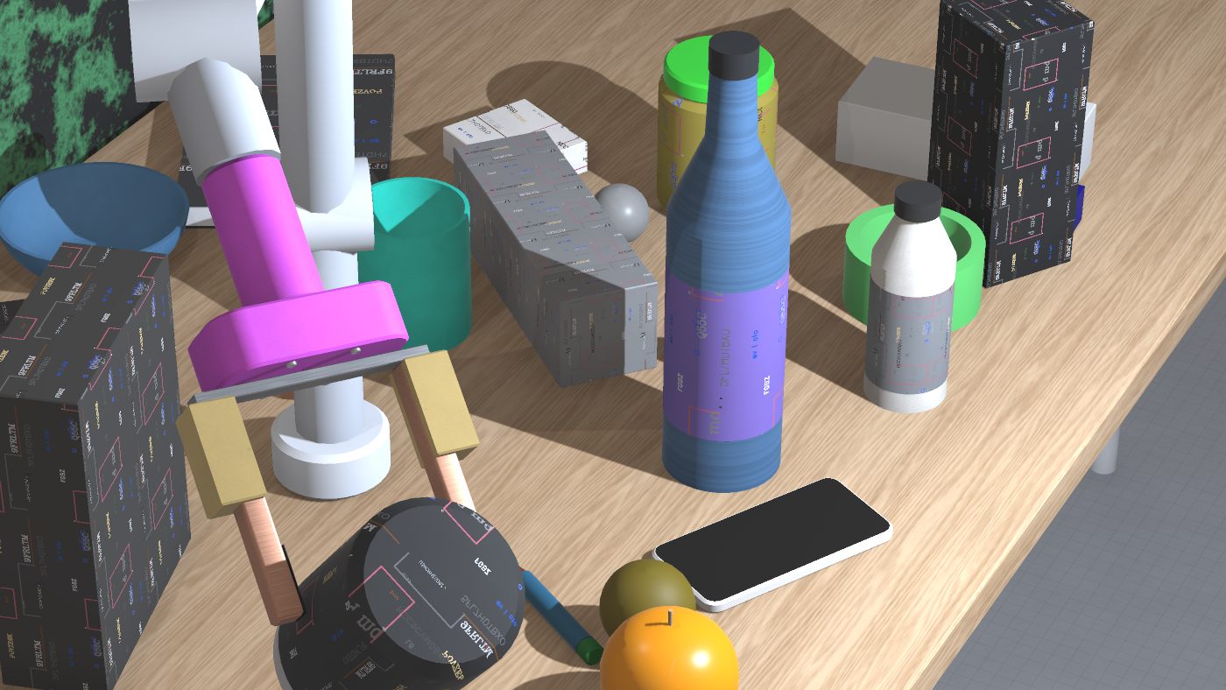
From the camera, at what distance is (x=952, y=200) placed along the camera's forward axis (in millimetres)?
2252

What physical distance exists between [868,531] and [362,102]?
2.017ft

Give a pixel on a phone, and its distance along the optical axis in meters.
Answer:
(774, 543), 1.992 meters

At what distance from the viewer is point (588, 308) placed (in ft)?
6.943

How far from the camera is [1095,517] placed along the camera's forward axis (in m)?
3.409

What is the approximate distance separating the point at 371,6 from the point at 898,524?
0.773 metres

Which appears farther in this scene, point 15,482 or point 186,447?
point 15,482

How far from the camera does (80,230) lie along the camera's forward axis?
2291mm

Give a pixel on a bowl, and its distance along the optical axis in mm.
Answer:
[92,211], 2297 mm

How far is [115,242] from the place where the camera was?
2281 millimetres

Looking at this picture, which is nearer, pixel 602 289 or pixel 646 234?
pixel 602 289

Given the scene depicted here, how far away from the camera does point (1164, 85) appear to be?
2487mm

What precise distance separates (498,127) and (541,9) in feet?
0.771

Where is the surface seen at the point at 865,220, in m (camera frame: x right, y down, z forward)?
(0.173, -0.086, 2.230)

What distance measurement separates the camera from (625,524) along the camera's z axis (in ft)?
6.627

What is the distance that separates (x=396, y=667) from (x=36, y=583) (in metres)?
0.438

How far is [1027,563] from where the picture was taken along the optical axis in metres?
3.342

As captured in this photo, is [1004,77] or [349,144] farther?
[1004,77]

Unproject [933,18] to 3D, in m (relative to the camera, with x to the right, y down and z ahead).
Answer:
(0.254, -0.258, 2.573)
